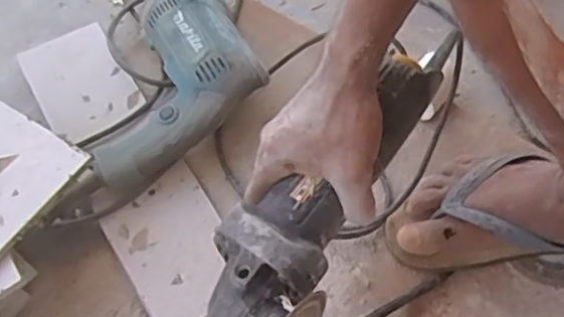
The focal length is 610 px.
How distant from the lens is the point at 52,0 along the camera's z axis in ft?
2.561

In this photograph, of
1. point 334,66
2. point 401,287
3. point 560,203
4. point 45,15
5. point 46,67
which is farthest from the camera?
point 45,15

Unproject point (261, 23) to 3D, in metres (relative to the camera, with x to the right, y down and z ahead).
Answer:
(-0.023, -0.159, 0.727)

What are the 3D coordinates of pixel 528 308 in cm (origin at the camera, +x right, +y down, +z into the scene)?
(22.3, 13.6, 54.1)

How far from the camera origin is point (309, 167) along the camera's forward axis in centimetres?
42.6

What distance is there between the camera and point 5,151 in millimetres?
558

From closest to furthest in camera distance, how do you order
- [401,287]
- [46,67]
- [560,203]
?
[560,203] → [401,287] → [46,67]

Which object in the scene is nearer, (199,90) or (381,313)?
(381,313)

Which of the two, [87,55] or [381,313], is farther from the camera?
[87,55]

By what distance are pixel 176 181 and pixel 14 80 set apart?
24.9 cm

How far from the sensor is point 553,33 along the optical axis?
267mm

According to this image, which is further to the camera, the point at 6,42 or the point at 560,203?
the point at 6,42

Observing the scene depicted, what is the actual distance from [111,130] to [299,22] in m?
0.253

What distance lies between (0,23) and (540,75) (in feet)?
2.172

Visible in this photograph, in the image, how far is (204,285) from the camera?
56.5 cm

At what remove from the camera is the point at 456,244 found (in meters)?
0.548

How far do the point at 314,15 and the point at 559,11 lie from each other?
1.648 feet

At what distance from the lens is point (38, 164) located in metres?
0.542

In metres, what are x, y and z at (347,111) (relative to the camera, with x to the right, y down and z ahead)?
(0.044, -0.032, 0.410)

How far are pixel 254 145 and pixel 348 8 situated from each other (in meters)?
0.262

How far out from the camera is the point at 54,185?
0.526 metres

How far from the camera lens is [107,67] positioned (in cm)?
69.6

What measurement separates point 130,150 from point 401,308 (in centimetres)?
29.8
